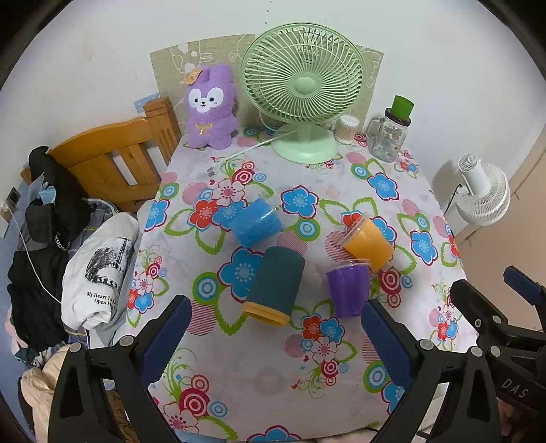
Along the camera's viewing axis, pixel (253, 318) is thirty-one centimetres out.
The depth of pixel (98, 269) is forty centimetres.
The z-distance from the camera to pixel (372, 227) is thirty-one centimetres.
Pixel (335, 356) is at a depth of twenty-eight centimetres.
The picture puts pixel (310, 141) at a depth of forty-nine centimetres.
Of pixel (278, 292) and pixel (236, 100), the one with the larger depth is pixel (236, 100).
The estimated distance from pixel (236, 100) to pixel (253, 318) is fifty-three centimetres.
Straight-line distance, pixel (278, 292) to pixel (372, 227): eighteen centimetres.
